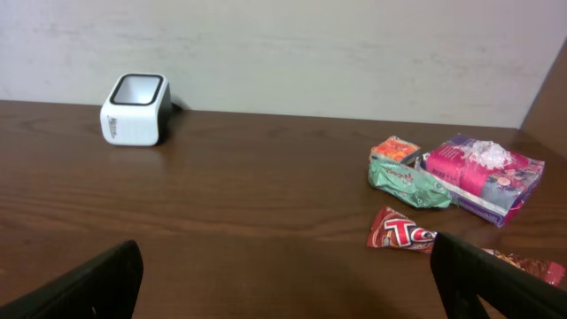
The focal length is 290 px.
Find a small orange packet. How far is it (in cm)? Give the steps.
Position in the image: (395, 150)
Endpoints: (372, 147), (419, 152)
Size in the image = sqrt((419 - 372)^2 + (152 - 147)^2) = 47 px
Real size: about 7.1 cm
Distance = focal length * real size / size in the image = 290 * 7.1 / 47 = 43.8 cm
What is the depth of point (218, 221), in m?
0.338
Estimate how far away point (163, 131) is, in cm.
49.4
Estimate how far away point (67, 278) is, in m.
0.067
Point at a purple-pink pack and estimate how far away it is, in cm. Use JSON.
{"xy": [486, 174], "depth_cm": 36.3}
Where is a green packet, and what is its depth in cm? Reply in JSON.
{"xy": [409, 184], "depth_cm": 38.3}
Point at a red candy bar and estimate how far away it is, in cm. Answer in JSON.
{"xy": [409, 232], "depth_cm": 30.2}
